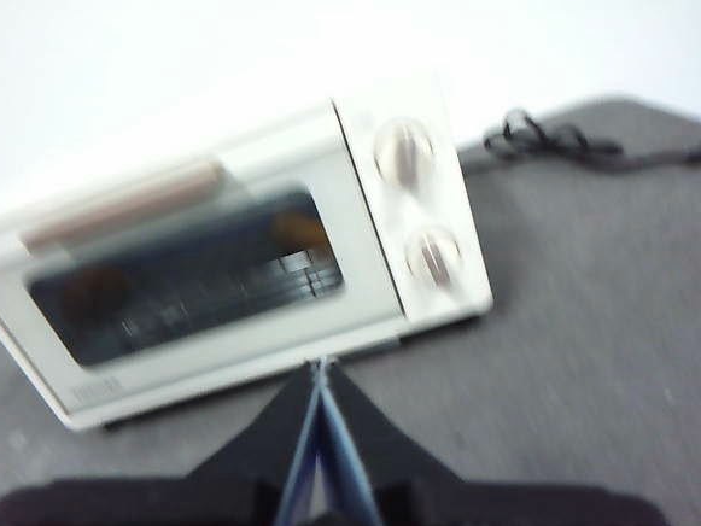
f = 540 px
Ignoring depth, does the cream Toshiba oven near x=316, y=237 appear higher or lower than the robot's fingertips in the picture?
Higher
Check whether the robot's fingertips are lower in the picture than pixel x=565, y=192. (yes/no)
Yes
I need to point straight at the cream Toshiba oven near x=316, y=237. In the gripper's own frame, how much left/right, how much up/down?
Left 0.5 centimeters; down 4.4 centimeters
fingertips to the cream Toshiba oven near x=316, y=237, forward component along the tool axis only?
24.4 centimeters
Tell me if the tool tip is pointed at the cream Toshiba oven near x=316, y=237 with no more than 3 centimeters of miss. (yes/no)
No
